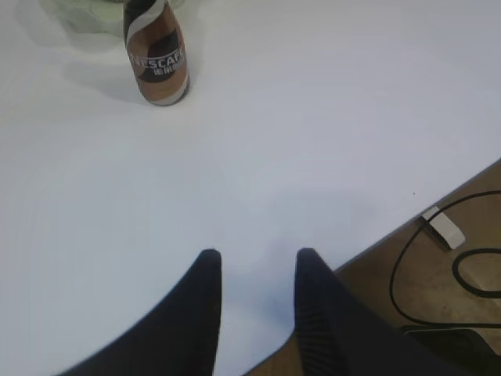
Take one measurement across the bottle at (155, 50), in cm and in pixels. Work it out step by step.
Physical size: about 5.6 cm
Endpoints: (129, 55), (184, 46)
Apparent size = sqrt((184 - 129)^2 + (55 - 46)^2) = 56 px
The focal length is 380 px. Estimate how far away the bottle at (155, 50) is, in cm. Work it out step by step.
Depth = focal length * physical size / apparent size = 380 * 5.6 / 56 = 38.0 cm
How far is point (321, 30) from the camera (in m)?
0.511
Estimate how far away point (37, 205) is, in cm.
36.9
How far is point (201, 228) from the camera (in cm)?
35.9
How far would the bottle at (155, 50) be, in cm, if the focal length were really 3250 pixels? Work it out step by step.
Depth = focal length * physical size / apparent size = 3250 * 5.6 / 56 = 325.0 cm
